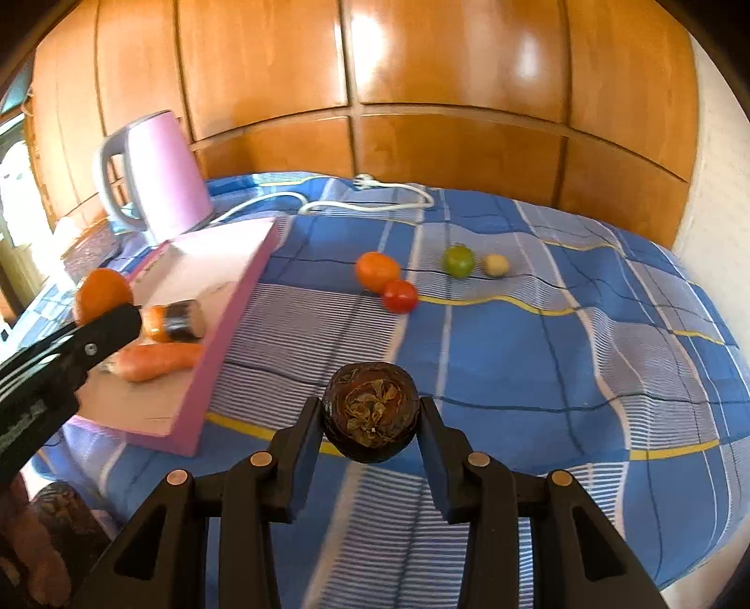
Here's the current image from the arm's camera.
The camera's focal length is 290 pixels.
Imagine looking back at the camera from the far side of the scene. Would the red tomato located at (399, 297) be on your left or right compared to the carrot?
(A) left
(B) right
(A) left
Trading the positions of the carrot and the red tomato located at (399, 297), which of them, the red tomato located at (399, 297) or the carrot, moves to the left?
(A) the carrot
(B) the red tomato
(B) the red tomato
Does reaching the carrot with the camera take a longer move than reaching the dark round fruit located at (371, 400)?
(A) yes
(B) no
(A) yes
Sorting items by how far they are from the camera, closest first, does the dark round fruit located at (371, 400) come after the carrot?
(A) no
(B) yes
(A) no
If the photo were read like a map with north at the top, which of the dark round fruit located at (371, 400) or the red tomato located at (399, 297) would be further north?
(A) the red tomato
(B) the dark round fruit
(A) the red tomato
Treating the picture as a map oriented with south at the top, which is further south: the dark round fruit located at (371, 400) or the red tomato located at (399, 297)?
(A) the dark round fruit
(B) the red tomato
(B) the red tomato
